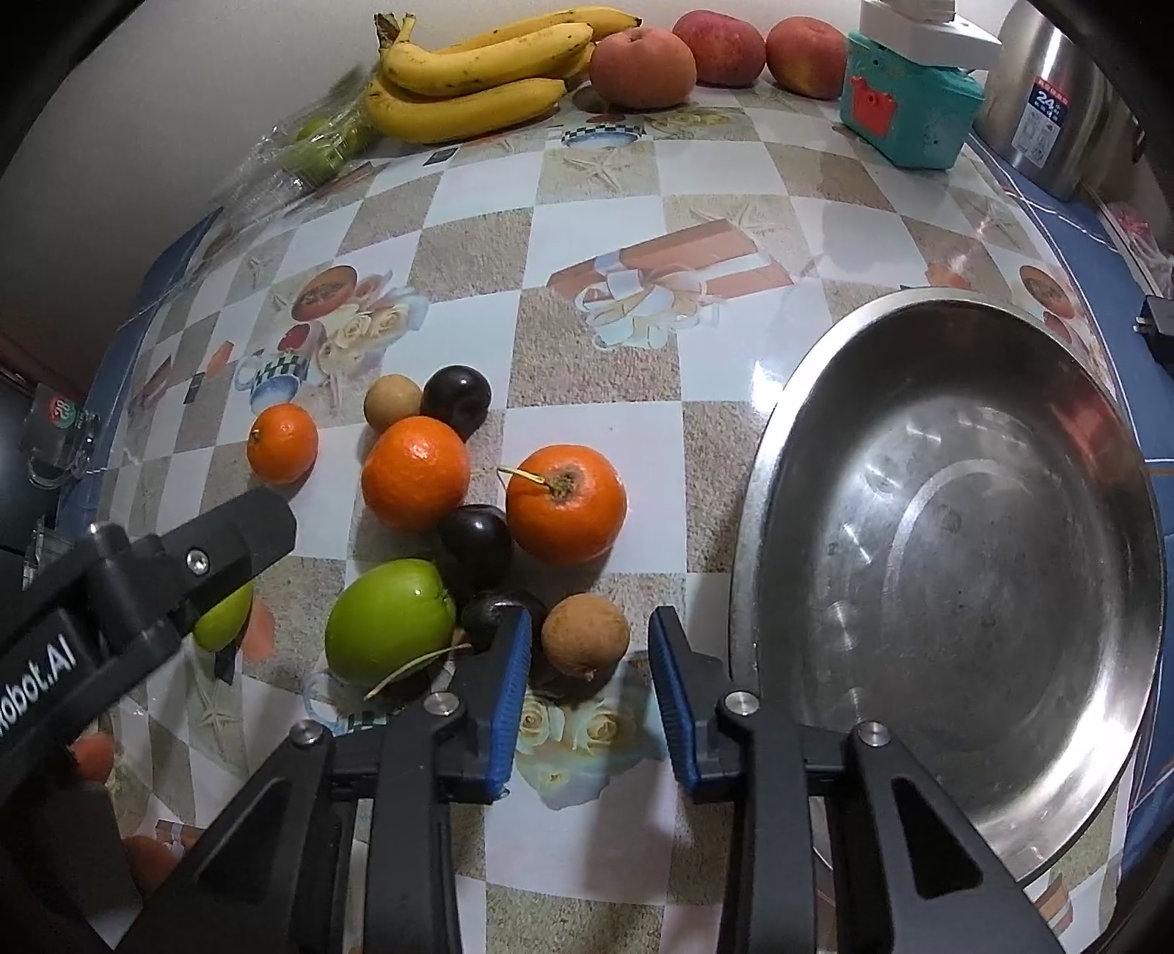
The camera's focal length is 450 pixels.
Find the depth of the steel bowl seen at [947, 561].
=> About 124 millimetres.
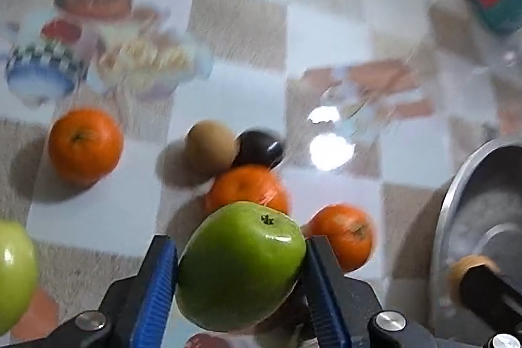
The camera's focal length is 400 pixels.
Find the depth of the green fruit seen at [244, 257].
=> About 101 millimetres.
